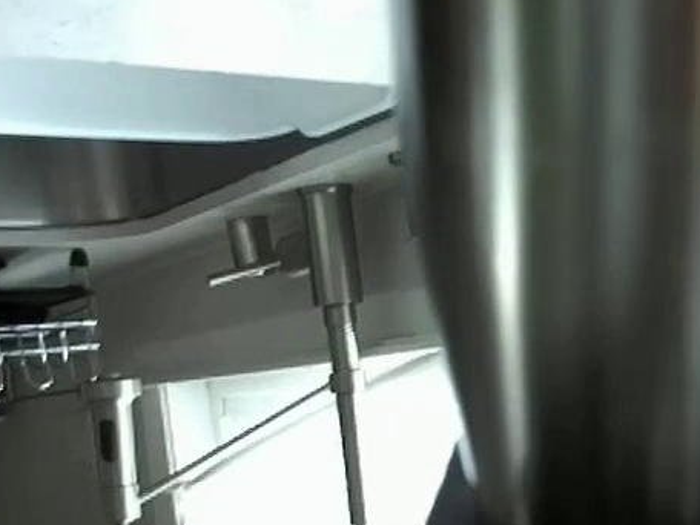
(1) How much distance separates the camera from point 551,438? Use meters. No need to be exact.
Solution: 0.10 m
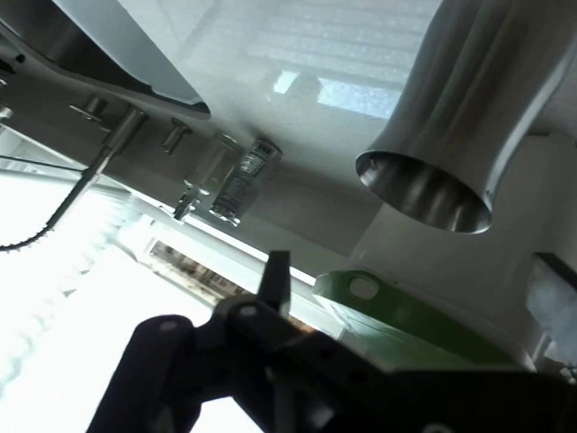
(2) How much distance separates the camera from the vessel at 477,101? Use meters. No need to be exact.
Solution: 0.24 m
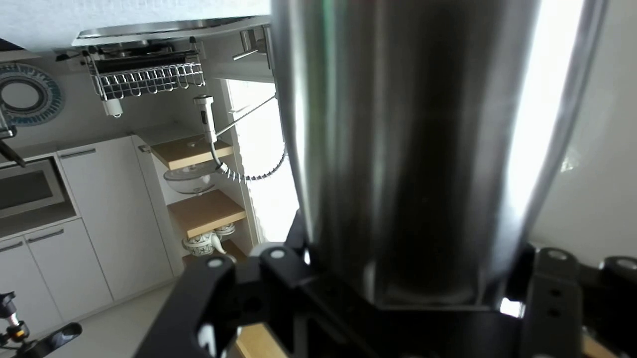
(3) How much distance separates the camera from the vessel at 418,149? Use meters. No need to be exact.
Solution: 0.08 m
